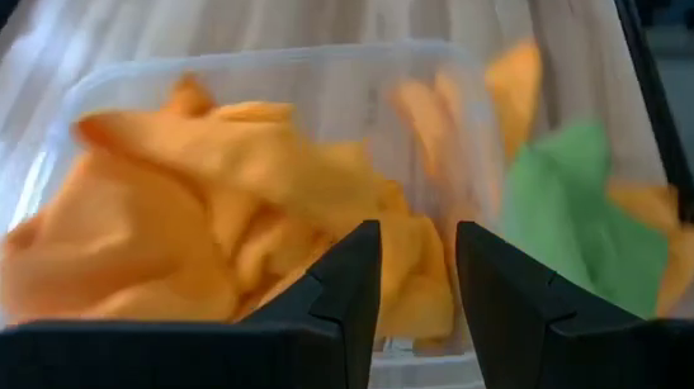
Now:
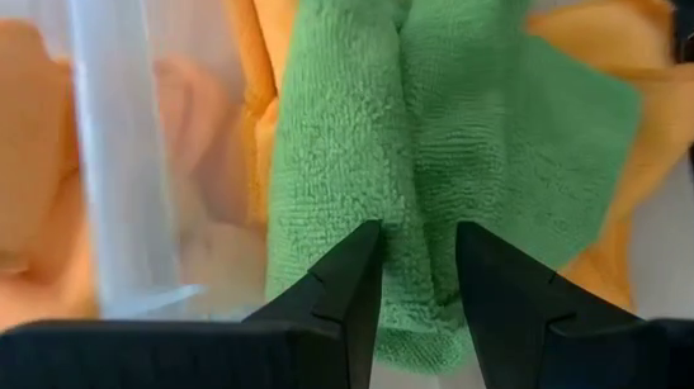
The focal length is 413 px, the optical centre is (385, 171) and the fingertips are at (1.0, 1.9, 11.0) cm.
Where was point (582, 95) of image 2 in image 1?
[637, 233]
